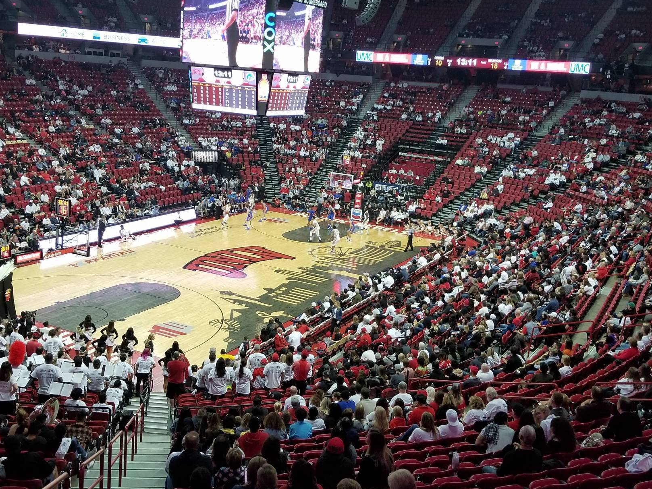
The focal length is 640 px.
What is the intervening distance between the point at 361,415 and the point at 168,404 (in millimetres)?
6220

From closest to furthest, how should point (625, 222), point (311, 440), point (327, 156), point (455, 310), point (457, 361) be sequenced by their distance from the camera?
point (311, 440) < point (457, 361) < point (455, 310) < point (625, 222) < point (327, 156)

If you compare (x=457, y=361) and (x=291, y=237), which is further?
(x=291, y=237)

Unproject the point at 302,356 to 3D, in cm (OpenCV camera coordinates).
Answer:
(-47, 217, 1274)

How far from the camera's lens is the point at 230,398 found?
38.4 ft

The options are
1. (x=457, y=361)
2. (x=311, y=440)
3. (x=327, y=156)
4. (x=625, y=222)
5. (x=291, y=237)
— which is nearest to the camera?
(x=311, y=440)

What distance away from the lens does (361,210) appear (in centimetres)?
3135

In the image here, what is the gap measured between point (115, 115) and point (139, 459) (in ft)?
96.9

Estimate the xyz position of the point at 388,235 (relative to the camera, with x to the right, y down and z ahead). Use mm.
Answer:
(3014, -459, 31176)

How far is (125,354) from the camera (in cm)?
1256

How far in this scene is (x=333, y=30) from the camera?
154ft

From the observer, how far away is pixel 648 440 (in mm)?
6782

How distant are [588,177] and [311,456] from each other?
26851mm

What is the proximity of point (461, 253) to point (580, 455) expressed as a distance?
17.9 metres

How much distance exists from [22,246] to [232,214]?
39.2ft

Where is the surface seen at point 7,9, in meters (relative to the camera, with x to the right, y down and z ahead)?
(-17.77, -13.13, 35.42)

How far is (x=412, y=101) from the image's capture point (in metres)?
42.0

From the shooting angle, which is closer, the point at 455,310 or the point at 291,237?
the point at 455,310

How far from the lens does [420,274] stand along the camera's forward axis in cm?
2259

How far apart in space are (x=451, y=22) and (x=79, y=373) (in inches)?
1536

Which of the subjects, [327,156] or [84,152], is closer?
[84,152]

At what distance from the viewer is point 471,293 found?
17.4 meters

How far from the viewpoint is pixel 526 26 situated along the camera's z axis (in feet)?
135
